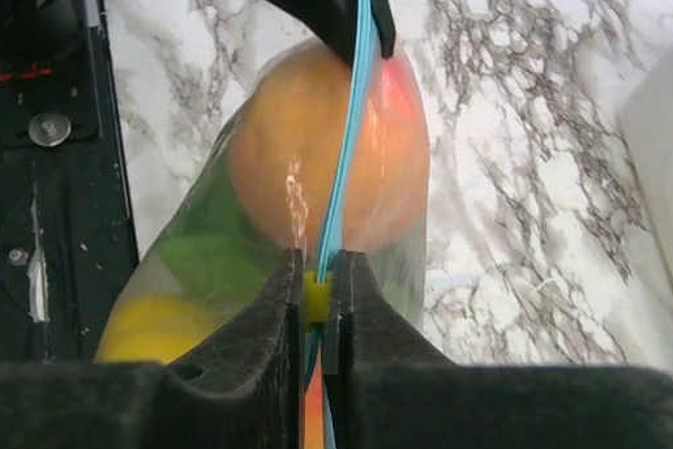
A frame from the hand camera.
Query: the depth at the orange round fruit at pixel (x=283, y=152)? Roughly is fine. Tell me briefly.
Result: That's 0.17m.
